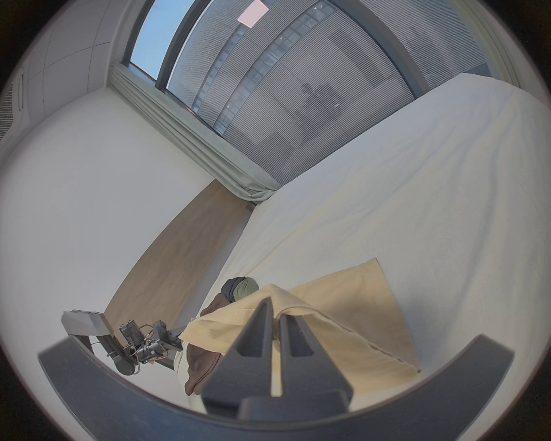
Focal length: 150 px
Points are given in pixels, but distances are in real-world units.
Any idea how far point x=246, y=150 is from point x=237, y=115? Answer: approx 30.6 centimeters
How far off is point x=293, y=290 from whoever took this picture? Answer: It's 37.7 centimeters away.
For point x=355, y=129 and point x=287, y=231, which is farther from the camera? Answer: I think point x=355, y=129.
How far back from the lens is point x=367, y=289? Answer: Depth: 23.6 centimeters.
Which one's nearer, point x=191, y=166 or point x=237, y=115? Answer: It looks like point x=237, y=115 is nearer.
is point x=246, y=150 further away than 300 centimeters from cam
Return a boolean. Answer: false
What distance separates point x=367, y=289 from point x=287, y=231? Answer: It's about 42.5 centimeters.
